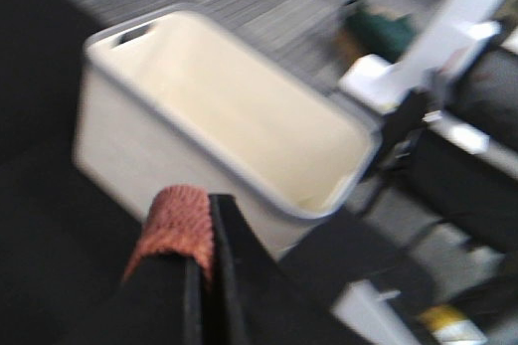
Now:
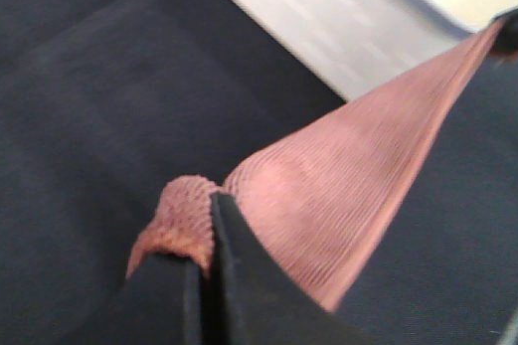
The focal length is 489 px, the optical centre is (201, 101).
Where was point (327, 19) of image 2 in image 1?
hidden
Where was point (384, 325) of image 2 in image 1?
out of view
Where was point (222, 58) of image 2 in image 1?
[78, 240]
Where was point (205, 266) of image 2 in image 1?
on the gripper
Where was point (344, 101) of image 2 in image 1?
hidden
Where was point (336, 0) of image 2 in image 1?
[184, 183]
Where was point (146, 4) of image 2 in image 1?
[0, 187]
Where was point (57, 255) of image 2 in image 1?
out of view
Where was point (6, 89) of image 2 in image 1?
out of view
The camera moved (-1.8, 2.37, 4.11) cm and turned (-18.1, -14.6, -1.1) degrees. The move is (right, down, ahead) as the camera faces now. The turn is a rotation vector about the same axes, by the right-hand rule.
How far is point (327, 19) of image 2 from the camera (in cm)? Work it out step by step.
In image 1: hidden, so can't triangulate
Depth ≈ 57.4 cm
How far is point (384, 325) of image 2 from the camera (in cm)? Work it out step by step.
In image 1: out of view, so can't triangulate
Depth ≈ 51.2 cm
